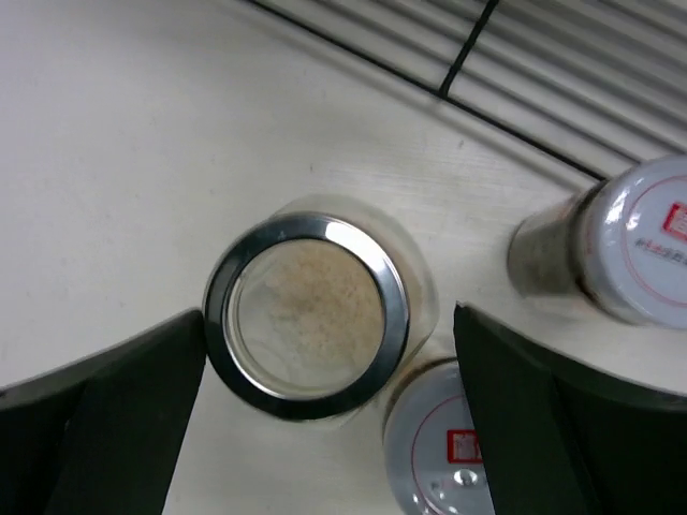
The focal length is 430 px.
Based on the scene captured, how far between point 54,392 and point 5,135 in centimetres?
26.2

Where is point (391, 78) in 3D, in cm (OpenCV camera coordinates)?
(2.7, -10.7, 25.0)

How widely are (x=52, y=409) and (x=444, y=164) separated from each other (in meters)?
0.219

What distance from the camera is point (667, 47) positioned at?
24.3 centimetres

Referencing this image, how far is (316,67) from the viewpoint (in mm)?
253

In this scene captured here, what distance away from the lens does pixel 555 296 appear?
0.627ft

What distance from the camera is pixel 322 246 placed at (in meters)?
0.142

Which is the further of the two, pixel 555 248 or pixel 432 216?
pixel 432 216

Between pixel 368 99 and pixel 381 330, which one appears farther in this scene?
pixel 368 99

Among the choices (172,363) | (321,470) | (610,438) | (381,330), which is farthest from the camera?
(321,470)

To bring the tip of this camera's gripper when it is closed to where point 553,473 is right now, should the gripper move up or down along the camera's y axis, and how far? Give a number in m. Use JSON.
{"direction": "down", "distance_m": 0.020}

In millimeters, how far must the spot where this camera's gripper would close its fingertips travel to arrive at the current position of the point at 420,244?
108

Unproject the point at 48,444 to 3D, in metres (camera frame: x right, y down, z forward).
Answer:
(-0.049, 0.030, 0.069)

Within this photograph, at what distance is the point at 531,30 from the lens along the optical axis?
24.6 cm

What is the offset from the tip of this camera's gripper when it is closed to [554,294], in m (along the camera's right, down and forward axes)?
(0.099, -0.004, 0.041)

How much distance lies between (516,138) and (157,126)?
21.3 centimetres

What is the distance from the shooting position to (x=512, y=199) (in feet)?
0.790

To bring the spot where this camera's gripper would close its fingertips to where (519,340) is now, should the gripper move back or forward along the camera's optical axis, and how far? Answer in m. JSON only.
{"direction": "back", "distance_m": 0.043}

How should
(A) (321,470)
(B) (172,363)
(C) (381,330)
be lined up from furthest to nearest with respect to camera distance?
1. (A) (321,470)
2. (C) (381,330)
3. (B) (172,363)

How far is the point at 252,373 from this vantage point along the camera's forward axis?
0.450ft

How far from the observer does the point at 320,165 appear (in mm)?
248

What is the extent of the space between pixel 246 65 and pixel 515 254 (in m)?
0.192

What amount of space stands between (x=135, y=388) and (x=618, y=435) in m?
0.095

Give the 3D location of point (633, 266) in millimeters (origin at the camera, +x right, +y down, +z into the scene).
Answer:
(99, 2, 144)

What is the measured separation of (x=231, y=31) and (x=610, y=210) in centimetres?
23.1

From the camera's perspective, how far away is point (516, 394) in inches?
3.68

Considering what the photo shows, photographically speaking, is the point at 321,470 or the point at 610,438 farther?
the point at 321,470
